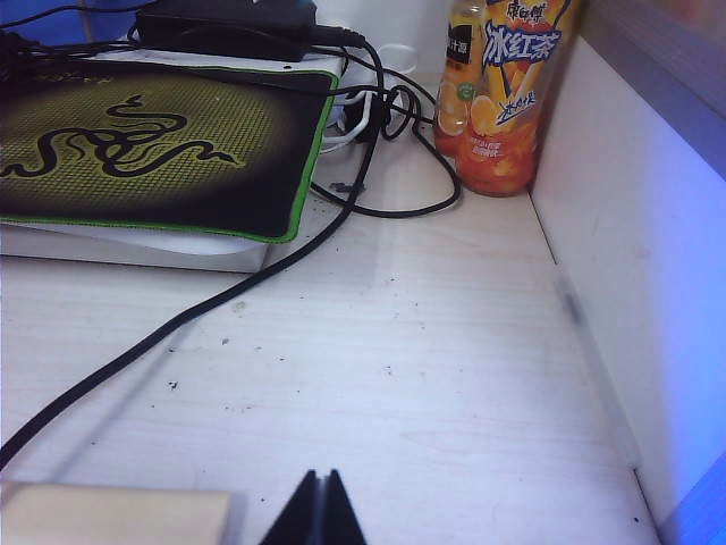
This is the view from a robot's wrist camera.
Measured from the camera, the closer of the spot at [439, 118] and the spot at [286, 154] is the spot at [286, 154].
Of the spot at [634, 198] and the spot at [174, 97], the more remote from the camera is the spot at [174, 97].
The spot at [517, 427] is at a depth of 259 millimeters.
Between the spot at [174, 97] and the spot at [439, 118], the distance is 231 millimeters.
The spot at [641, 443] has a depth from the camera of 247 millimeters.
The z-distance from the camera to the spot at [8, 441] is 229 millimeters.
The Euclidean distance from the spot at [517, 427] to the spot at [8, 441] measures 237 millimeters.
